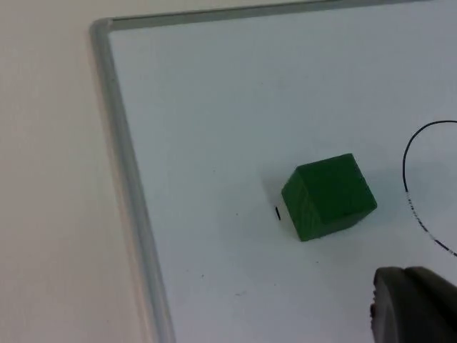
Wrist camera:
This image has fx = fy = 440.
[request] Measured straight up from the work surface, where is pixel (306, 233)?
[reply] ~19mm
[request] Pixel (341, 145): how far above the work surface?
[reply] ~0mm
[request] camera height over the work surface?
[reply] ~334mm
